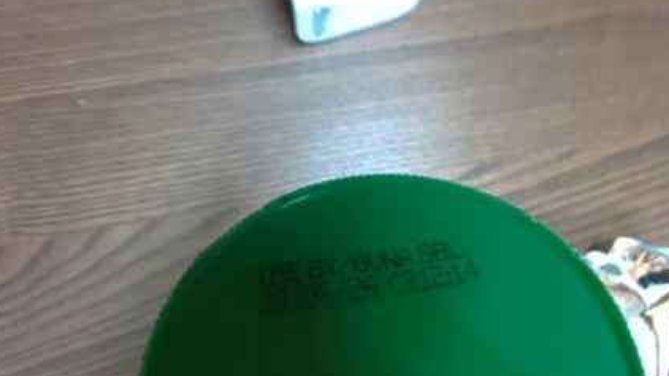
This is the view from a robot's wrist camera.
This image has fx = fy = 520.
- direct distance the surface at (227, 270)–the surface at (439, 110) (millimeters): 316
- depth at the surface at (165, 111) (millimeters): 353
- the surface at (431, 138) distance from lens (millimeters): 366
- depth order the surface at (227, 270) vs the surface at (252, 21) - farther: surface at (252, 21)
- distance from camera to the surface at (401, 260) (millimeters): 74
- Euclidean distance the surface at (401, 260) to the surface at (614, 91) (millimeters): 380
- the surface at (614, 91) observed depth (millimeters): 383
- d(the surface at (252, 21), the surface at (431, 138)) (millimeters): 148
